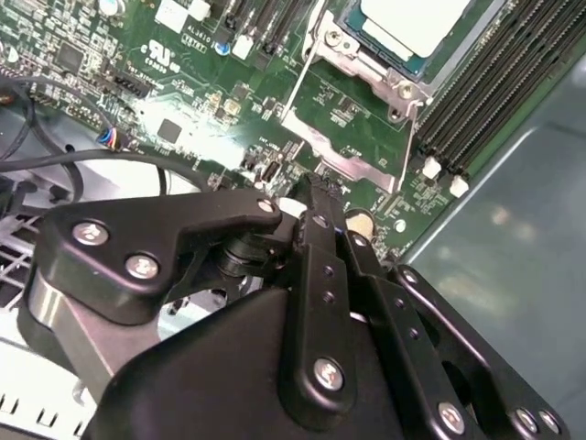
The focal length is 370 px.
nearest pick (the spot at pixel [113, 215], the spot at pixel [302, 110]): The spot at pixel [113, 215]
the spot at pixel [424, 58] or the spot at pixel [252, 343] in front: The spot at pixel [252, 343]
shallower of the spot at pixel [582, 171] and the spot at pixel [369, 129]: The spot at pixel [582, 171]
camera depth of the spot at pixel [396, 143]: 8 inches
